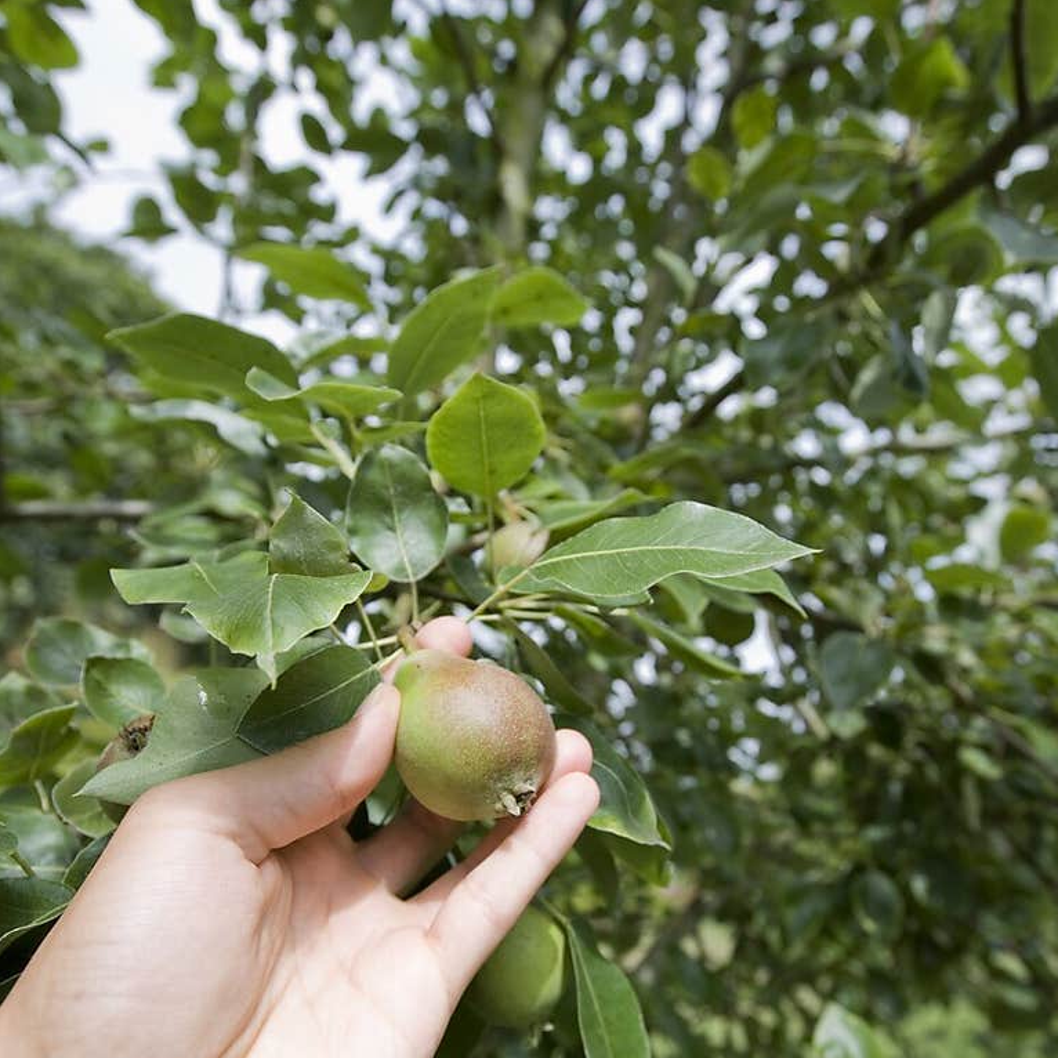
> 18 mm of clearance, enough for the small green pear at (x=470, y=736)?
(A) Yes
(B) No
(B)
> distance camera the green leaf at (x=660, y=554)
(A) 597 mm
(B) 59 mm
(C) 127 mm
(D) 275 mm
(D)
